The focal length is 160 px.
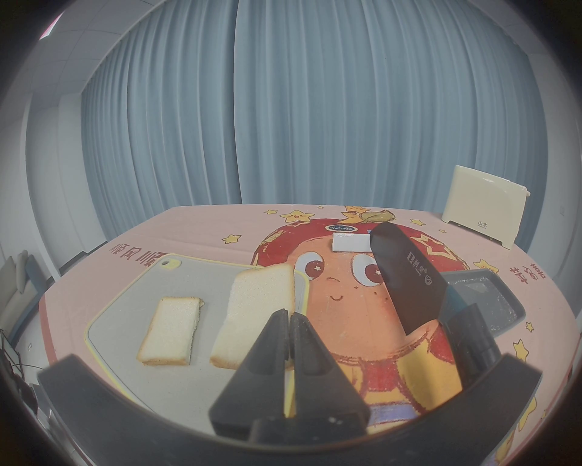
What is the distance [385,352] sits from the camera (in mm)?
101

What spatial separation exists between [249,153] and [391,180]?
0.879 m

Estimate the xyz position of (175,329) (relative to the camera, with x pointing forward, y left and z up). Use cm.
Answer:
(11.3, 10.7, -8.9)

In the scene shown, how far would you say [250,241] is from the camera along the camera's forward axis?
28.4 centimetres

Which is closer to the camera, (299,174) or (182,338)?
(182,338)

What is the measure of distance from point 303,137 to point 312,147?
7.5 centimetres

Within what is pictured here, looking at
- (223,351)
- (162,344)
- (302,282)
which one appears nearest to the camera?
(223,351)

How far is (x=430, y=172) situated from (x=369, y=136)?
46.3 centimetres

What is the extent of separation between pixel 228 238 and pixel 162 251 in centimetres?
13.7

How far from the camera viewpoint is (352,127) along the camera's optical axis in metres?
0.724

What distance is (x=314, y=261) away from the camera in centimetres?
22.2

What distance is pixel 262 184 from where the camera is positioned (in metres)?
0.969

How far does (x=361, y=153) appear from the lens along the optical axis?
0.779 metres

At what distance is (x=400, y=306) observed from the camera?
12.9 cm

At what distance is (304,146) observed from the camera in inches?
32.36

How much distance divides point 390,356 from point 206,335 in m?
0.163

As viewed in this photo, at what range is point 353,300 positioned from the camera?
6.13 inches

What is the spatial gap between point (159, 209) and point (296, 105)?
145.4 cm

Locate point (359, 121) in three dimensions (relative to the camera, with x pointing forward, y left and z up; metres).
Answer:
(0.701, -0.377, 0.609)

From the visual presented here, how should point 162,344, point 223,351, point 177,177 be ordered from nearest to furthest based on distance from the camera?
point 223,351, point 162,344, point 177,177

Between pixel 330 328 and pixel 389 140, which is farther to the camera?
pixel 389 140

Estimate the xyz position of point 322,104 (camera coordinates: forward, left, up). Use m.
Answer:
(0.699, -0.176, 0.699)

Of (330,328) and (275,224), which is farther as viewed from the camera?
(275,224)
